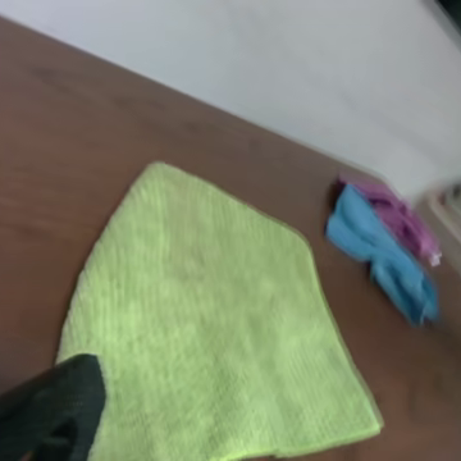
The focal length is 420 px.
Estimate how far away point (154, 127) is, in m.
0.523
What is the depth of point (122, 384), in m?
0.260
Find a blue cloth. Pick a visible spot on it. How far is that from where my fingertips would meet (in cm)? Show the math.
Where the fingertips would meet: pixel (286, 378), depth ~ 9.5 cm
Blue cloth: pixel (357, 232), depth ~ 68.8 cm
Ahead = object depth - fingertip depth = 68.8 - 9.5 = 59.3 cm
Right of the fingertips ~ 11.2 cm
Down from the fingertips ~ -3.2 cm
Total distance = sqrt(ahead**2 + right**2 + down**2) = sqrt(59.3**2 + 11.2**2 + (-3.2)**2) = 60.4 cm
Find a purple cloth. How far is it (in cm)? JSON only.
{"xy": [404, 223], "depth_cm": 82.7}
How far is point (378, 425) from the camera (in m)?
0.393
